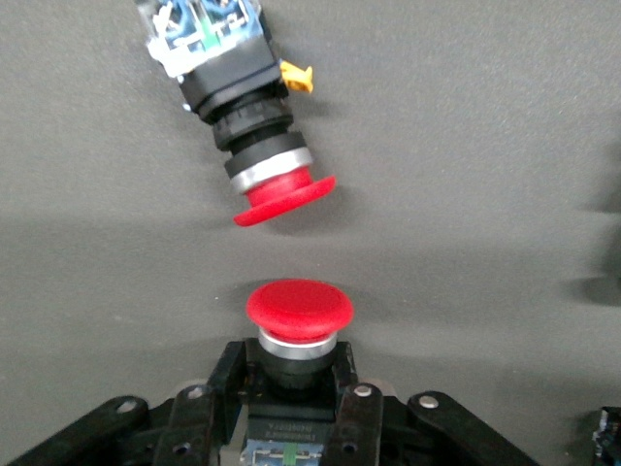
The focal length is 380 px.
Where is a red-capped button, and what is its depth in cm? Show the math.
Position in the image: (301, 311)
Edges: (246, 311), (353, 311)
Span in pixels = 353 - 246 = 107 px
True span ≈ 3.9 cm
Distance from the camera = focal length · true span / span in pixels = 380 · 3.9 / 107 = 13.9 cm
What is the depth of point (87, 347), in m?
0.166
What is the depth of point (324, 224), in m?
0.155
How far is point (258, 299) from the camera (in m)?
0.141
